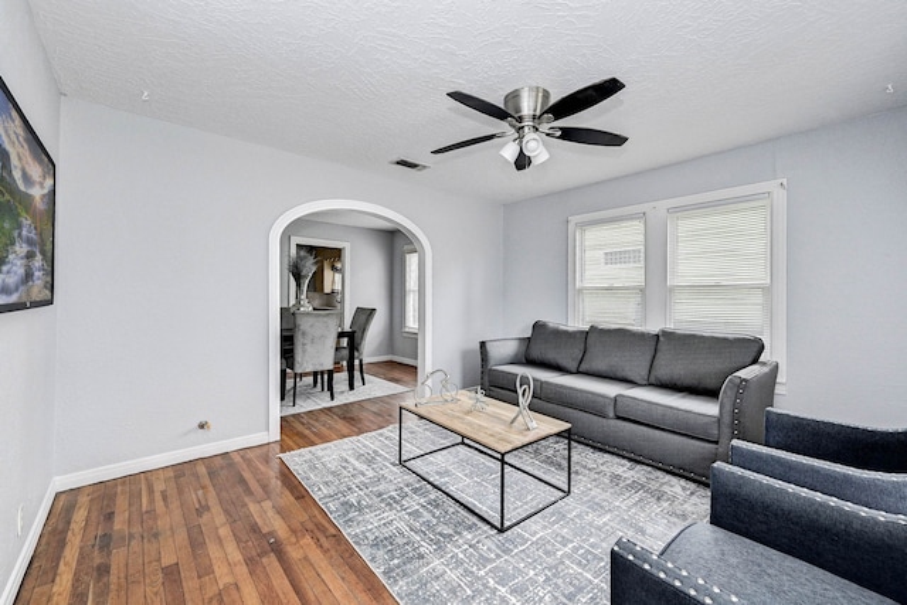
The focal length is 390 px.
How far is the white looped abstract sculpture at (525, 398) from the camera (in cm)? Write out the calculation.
Edge pixels: (521, 372), (526, 429)
Real size ≈ 36.7 cm
Size in pixels = sqrt((526 - 521)^2 + (429 - 372)^2) = 57 px
Distance = focal length * real size / size in pixels = 390 * 36.7 / 57 = 251.1 cm
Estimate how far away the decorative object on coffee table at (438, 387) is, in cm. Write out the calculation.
Edge pixels: (414, 391), (458, 390)
Real size ≈ 34.4 cm
Size in pixels = sqrt((458 - 414)^2 + (391 - 390)^2) = 44 px
Distance = focal length * real size / size in pixels = 390 * 34.4 / 44 = 304.9 cm
